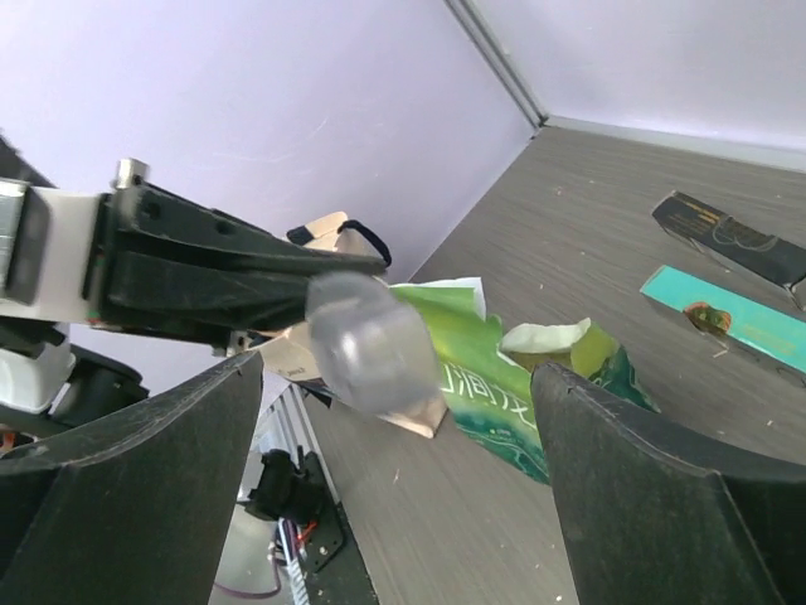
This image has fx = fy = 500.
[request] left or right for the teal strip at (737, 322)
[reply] Right
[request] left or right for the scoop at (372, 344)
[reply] Left
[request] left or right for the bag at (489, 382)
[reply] Right
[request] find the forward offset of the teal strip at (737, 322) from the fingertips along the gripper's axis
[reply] 197 millimeters
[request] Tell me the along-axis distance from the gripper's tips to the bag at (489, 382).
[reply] 133 millimeters
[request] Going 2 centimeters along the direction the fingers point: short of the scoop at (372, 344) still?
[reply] Yes
